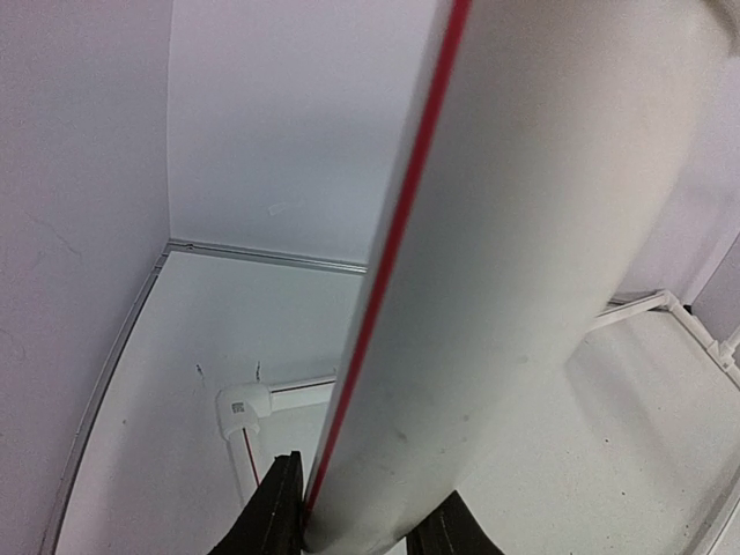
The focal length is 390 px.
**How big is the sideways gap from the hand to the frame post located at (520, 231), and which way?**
right by 0.017 m

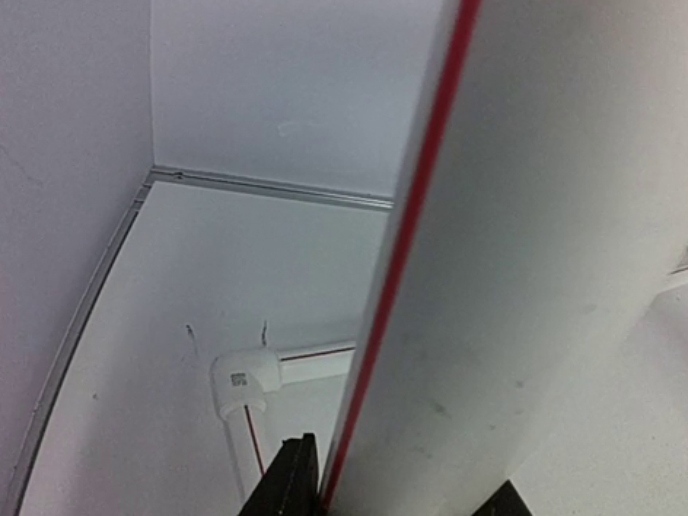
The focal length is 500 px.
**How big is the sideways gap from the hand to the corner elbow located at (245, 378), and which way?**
left by 0.106 m

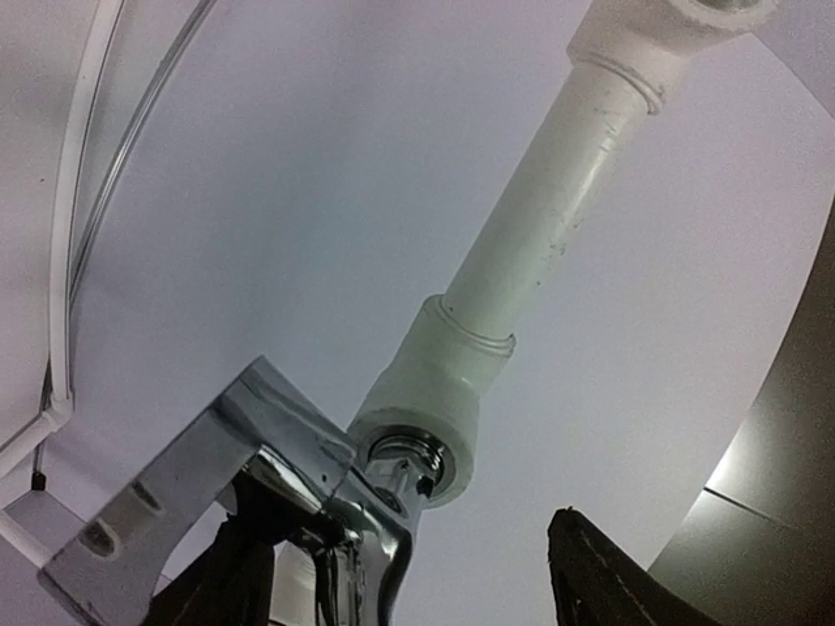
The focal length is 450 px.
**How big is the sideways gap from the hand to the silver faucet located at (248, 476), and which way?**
left by 0.033 m

